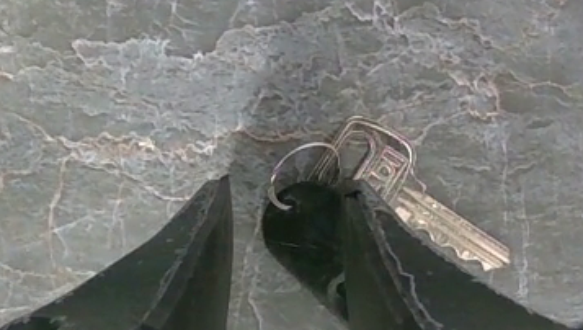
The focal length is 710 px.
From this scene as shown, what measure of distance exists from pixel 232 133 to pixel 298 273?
0.04 m

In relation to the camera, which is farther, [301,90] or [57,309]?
[301,90]

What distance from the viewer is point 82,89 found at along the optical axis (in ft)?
0.50

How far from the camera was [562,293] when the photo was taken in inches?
6.93

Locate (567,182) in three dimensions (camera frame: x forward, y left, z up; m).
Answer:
(0.170, -0.067, -0.004)

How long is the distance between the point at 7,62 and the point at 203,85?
0.04 metres

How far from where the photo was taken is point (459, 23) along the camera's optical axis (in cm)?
15.9

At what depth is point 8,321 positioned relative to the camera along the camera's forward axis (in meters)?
0.16

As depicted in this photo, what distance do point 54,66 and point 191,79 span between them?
2.9 centimetres

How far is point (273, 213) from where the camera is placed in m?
0.16

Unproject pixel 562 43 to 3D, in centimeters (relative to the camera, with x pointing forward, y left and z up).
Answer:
(16.3, -6.4, 2.9)

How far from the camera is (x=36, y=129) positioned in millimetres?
153

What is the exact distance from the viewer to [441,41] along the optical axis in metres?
0.16

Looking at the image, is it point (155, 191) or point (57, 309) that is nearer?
point (57, 309)

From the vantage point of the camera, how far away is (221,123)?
0.516 ft

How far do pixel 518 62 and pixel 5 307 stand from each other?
0.13 metres

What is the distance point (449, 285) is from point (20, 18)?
0.349 feet

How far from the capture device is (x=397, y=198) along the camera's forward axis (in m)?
0.16

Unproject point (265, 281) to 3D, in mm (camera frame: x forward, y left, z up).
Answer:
(166, 6, -27)

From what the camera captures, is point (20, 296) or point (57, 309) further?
point (20, 296)

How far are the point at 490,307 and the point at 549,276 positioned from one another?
101 mm
